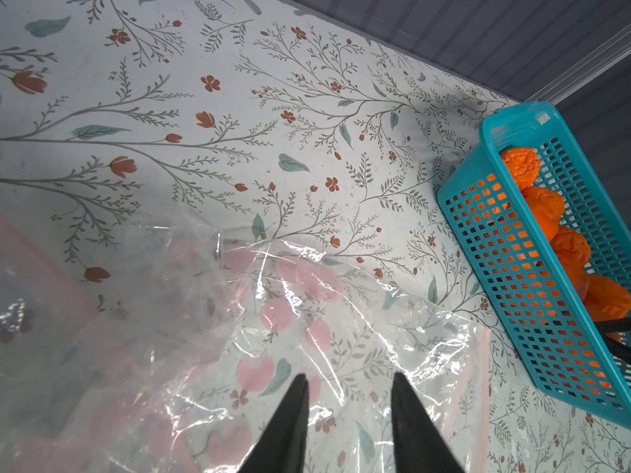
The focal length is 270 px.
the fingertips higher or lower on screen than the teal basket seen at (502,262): lower
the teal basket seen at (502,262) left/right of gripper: right
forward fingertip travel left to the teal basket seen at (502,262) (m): 0.198
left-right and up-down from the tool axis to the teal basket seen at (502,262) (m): right by 0.178 / down by 0.076
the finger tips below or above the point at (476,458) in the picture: above
